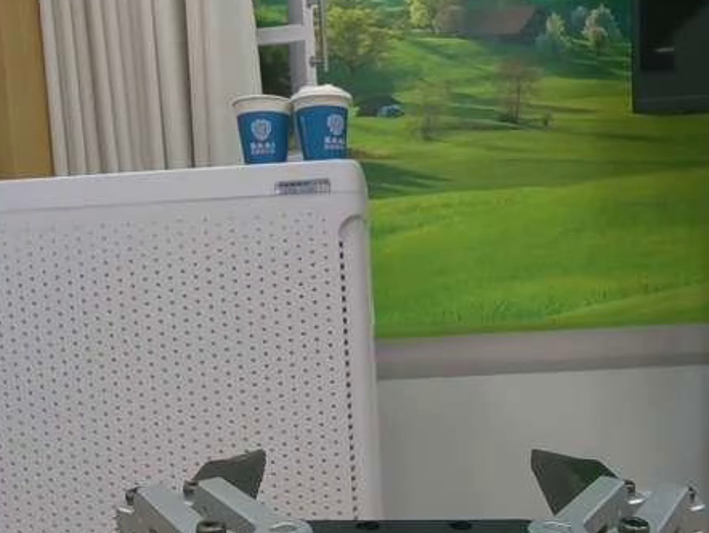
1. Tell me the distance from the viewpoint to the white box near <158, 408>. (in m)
0.828 metres
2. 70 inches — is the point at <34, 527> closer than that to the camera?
yes
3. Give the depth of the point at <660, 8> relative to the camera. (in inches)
39.9 inches
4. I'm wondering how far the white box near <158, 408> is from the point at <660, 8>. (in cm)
96.6 centimetres
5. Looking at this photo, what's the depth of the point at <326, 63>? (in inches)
51.0 inches
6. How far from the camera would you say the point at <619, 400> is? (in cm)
125.4 centimetres
